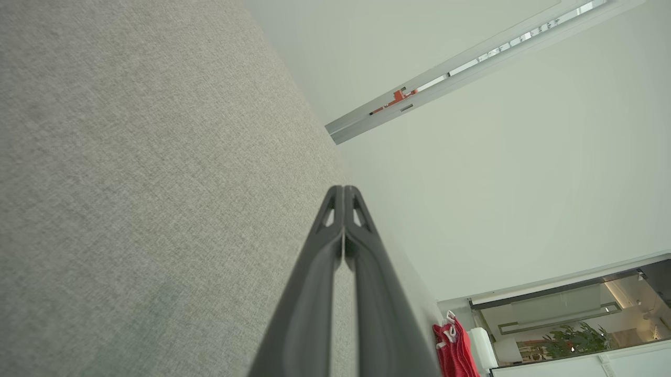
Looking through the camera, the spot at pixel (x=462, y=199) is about 87.0cm away.
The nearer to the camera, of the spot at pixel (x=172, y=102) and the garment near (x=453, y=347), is the spot at pixel (x=172, y=102).
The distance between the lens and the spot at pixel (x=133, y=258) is 13.2cm.
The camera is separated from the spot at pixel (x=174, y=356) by 13.3cm.
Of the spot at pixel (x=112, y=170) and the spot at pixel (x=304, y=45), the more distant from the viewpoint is the spot at pixel (x=304, y=45).
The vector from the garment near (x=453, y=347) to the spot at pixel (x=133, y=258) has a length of 53.9cm.
